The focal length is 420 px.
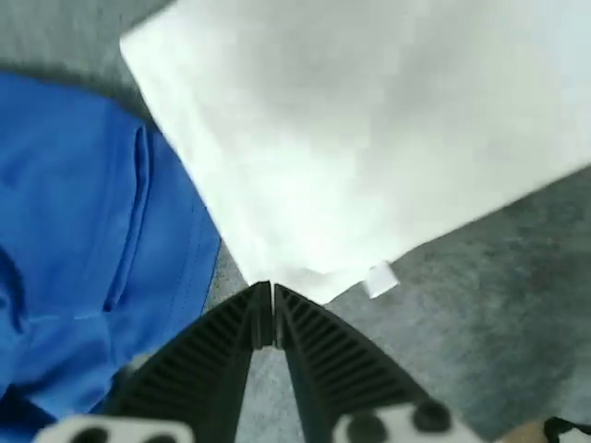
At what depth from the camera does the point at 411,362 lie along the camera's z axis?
0.220m

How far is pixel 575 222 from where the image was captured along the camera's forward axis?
0.630 feet

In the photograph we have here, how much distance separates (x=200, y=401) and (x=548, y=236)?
0.585ft

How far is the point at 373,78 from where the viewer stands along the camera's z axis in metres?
0.181

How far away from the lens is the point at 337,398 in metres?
0.086

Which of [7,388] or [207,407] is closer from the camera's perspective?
[207,407]

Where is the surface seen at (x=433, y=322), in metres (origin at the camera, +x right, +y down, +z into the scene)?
(0.071, 0.051, 0.212)

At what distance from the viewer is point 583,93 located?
0.176 metres

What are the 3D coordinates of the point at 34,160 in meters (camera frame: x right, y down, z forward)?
(-0.118, -0.028, 0.191)

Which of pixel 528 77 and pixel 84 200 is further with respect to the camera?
pixel 84 200

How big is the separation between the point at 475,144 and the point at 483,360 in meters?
0.111

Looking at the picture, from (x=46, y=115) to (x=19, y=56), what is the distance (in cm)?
3.5

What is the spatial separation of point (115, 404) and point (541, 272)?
0.635 ft

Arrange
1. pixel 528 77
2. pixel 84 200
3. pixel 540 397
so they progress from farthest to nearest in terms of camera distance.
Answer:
pixel 540 397
pixel 84 200
pixel 528 77

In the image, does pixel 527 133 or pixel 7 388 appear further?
pixel 7 388

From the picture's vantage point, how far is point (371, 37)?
176 millimetres

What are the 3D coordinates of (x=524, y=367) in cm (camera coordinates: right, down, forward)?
(11.8, 7.5, 21.5)

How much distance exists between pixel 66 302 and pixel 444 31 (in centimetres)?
21.7

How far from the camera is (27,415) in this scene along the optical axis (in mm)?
231

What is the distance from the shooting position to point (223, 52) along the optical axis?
18.3 cm

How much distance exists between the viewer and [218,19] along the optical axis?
0.179 m

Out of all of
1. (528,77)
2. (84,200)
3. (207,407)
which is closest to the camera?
(207,407)

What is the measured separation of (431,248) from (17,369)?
0.750ft
